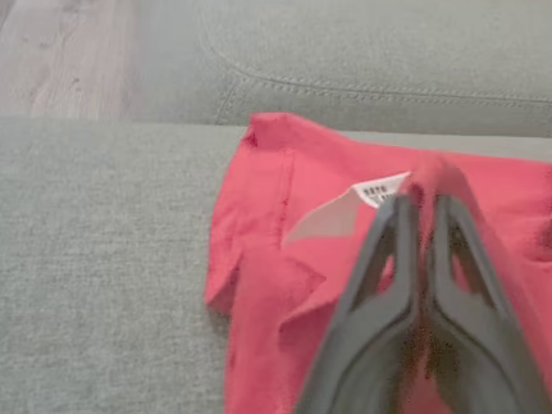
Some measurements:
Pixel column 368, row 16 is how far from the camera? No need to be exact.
54 centimetres
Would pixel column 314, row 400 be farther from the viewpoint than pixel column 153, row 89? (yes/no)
No
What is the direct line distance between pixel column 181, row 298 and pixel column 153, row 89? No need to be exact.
41 centimetres
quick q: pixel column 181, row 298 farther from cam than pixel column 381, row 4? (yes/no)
No
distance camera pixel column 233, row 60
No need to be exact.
50 centimetres
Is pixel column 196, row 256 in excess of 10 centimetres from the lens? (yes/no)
Yes
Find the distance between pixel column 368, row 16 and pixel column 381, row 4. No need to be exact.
3 centimetres
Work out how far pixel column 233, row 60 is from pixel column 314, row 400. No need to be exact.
45 centimetres
